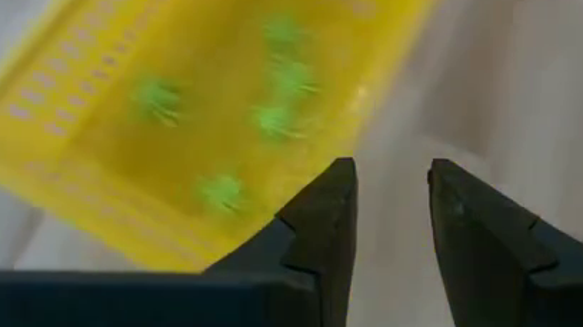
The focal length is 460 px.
Question: If I'm looking through this camera, how far away is the green spider at pixel [157, 93] in centimetres?
Answer: 20.8cm

Question: Estimate the left/right move needed to align the gripper with the green spider at pixel [157, 93]. Report lengths in centimetres.
Answer: left 10.0cm

